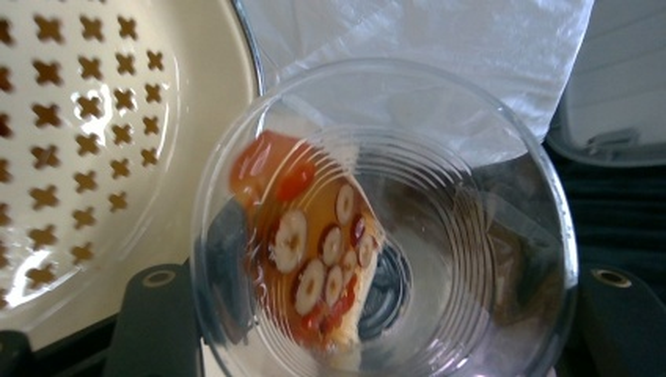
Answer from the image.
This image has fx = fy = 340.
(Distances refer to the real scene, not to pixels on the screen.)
What is the distance between the spot at pixel (120, 263) and the spot at pixel (150, 256), measured point to point?
0.009 meters
Am I right that the spot at pixel (150, 256) is closer to the camera than the spot at pixel (154, 275), or not?
no
Estimate how far from the lens the spot at pixel (468, 54) is.
0.172 meters
Need depth of the spot at pixel (118, 62) from the camera.
0.108 meters
The spot at pixel (179, 220) — depth?
0.127 meters
Find the depth of the spot at pixel (146, 178).
0.122 meters
distance camera the spot at pixel (120, 263)
0.115 meters
Please estimate how far the spot at pixel (118, 62) lies from the spot at pixel (154, 275).
0.076 meters
